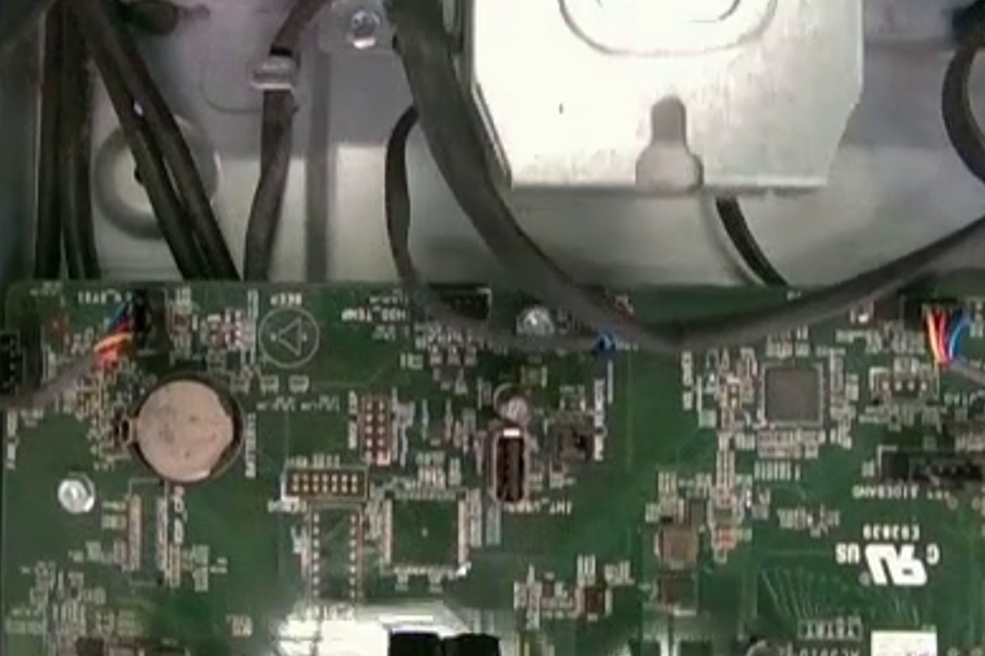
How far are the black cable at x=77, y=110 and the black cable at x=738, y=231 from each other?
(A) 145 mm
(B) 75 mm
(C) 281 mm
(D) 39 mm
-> A
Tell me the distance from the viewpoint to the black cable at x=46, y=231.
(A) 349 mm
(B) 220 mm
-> B
